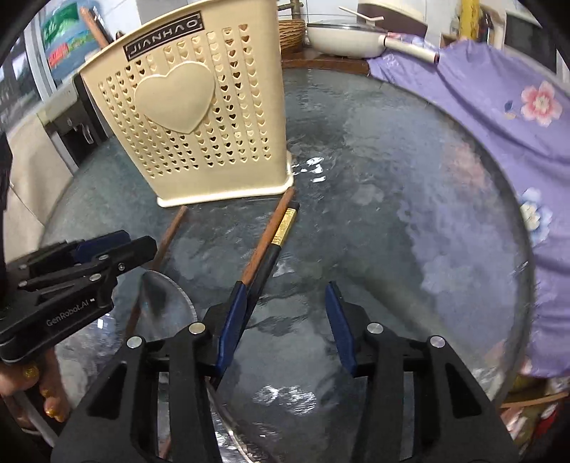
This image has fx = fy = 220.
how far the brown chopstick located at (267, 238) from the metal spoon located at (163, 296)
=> 0.086 m
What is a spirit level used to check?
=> It is used to check whether a surface is perfectly horizontal or vertical.
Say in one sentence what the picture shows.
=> A black gripper is held over a dark, shiny table with chopsticks, a spoon and a beige perforated holder on it.
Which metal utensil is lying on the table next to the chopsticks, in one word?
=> Spoon
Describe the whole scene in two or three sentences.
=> A dark, glossy table with a rounded edge holds a beige perforated container with a heart on it, along with several chopsticks and a metal spoon. Black gripper parts reach in from the bottom and left, and a hand is partly visible at the lower left. A light-coloured pan sits at the back, and purple floral fabric hangs beyond the table on the right.
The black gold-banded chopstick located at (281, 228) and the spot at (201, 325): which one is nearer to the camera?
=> the spot at (201, 325)
